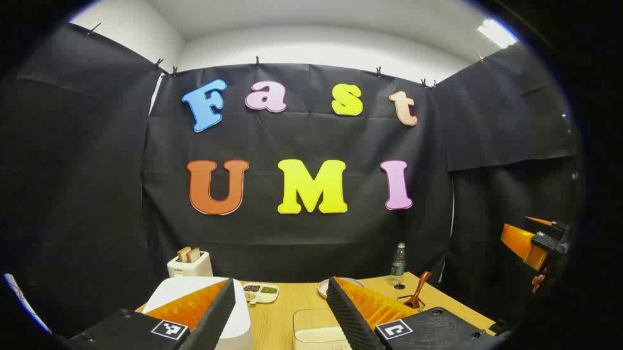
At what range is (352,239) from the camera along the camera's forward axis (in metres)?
0.908

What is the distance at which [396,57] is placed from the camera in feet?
4.291

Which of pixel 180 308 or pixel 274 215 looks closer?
pixel 180 308

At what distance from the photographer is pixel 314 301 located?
59.6 cm

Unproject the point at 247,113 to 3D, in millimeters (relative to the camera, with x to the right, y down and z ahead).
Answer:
(-324, -375, 972)

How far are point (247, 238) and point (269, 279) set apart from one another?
0.837ft

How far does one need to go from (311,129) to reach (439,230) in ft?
3.107

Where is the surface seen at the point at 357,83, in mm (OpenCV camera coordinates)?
(291, -638, 1088)

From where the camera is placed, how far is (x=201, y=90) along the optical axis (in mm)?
949

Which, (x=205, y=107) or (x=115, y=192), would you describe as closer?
(x=115, y=192)

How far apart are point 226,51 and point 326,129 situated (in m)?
1.019

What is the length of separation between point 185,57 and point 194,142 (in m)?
0.928

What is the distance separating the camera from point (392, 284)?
0.697 meters

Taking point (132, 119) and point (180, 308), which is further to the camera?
point (132, 119)

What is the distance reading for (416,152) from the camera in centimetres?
98.5

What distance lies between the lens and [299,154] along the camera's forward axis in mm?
976

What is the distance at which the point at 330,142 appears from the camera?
3.303 feet
